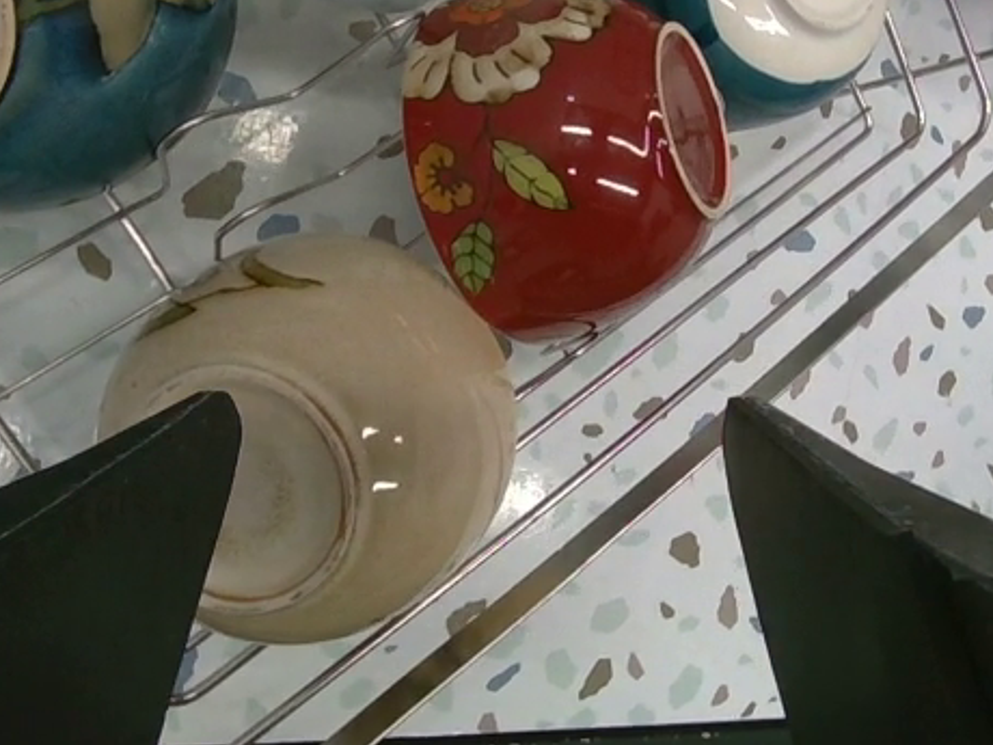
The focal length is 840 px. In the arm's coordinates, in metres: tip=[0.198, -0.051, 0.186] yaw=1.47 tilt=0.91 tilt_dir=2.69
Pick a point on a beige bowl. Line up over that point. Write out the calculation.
Beige bowl: pixel (365, 378)
Spot straight below the gripper: (379, 365)
Error right in the image ≈ -0.004 m
Error up in the image ≈ -0.003 m
Image right, in the arm's axes = (cos(yaw), sin(yaw)) = (cos(1.47), sin(1.47)) = (0.101, 0.995)
Image up, in the arm's axes = (-sin(yaw), cos(yaw)) = (-0.995, 0.101)
Move = error right · image right + error up · image up = -0.004 · (0.101, 0.995) + (-0.003) · (-0.995, 0.101) = (0.003, -0.004) m
Target = tip + move = (0.198, -0.051) + (0.003, -0.004) = (0.201, -0.055) m
Length of the move = √(0.003² + (-0.004)²) = 0.005 m
Lined up before the move (within 0.02 m)? 0.005 < 0.02, so yes
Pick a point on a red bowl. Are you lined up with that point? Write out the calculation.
Red bowl: pixel (562, 111)
Spot straight below the gripper: (379, 365)
Error right in the image ≈ 0.045 m
Error up in the image ≈ 0.065 m
Image right, in the arm's axes = (cos(yaw), sin(yaw)) = (cos(1.47), sin(1.47)) = (0.101, 0.995)
Image up, in the arm's axes = (-sin(yaw), cos(yaw)) = (-0.995, 0.101)
Move = error right · image right + error up · image up = 0.045 · (0.101, 0.995) + 0.065 · (-0.995, 0.101) = (-0.060, 0.051) m
Target = tip + move = (0.198, -0.051) + (-0.060, 0.051) = (0.138, 0.000) m
Length of the move = √((-0.060)² + 0.051²) = 0.079 m
Lined up (within 0.02 m)? 0.079 ≥ 0.02, so no
